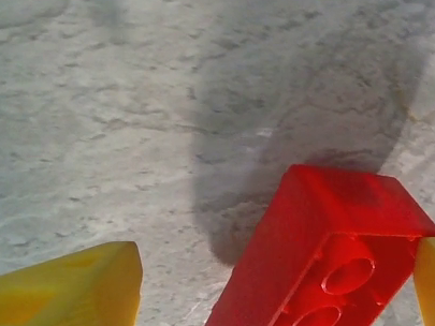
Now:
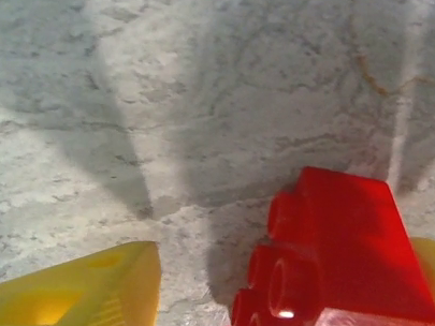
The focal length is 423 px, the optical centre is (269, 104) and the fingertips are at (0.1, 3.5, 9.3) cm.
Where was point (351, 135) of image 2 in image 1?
[385, 152]
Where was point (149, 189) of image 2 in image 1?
[217, 185]
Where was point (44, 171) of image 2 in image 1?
[135, 162]
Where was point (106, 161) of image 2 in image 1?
[187, 158]
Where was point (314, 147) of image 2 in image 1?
[354, 159]
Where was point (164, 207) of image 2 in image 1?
[226, 201]
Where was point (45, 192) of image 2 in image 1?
[130, 181]
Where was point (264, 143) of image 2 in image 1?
[316, 153]
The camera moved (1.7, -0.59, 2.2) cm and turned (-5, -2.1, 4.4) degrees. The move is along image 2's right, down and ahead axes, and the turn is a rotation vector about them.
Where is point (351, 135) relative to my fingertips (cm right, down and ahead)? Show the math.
Same point in image 1: (385, 152)
Lens distortion: small
Without the rotation = (385, 152) rotated by (5, 2.1, -4.4) degrees = (403, 106)
Shift in x = 403 - 351 = 52 px
Pixels from centre = 403 - 269 = 134 px
Depth = (focal length * move right - pixels from centre * move ahead) / shift = (423 * 1.7 - 134 * 2.2) / 52 = (719.1 - 294.8) / 52 = 424.3 / 52 = 8.2 cm
Right of the camera = (x - centre x) * depth / focal length = (351 - 269) * 8.2 / 423 = 1.6 cm
Down from the camera = (y - centre y) * depth / focal length = (135 - 104) * 8.2 / 423 = 0.6 cm
Offset = (right, down, depth) - fingertips = (1.6, 0.6, 8.2) - (0.1, 3.5, 9.3) = (1.5, -2.9, -1.1) cm
Is that point where the fingertips would close? no
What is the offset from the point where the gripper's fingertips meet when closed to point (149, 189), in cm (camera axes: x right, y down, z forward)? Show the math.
Same point in image 1: (217, 185)
Lens distortion: small
Without the rotation = (217, 185) rotated by (5, 2.1, -4.4) degrees = (238, 150)
Shift in x = 238 - 149 = 89 px
Pixels from centre = 238 - 269 = -31 px
Depth = (focal length * move right - pixels from centre * move ahead) / shift = (423 * 1.7 - (-31) * 2.2) / 89 = (719.1 - (-68.2)) / 89 = 787.3 / 89 = 8.8 cm
Right of the camera = (x - centre x) * depth / focal length = (149 - 269) * 8.8 / 423 = -2.5 cm
Down from the camera = (y - centre y) * depth / focal length = (189 - 104) * 8.8 / 423 = 1.8 cm
Offset = (right, down, depth) - fingertips = (-2.5, 1.8, 8.8) - (0.1, 3.5, 9.3) = (-2.6, -1.7, -0.5) cm
Is that point where the fingertips would close? maybe
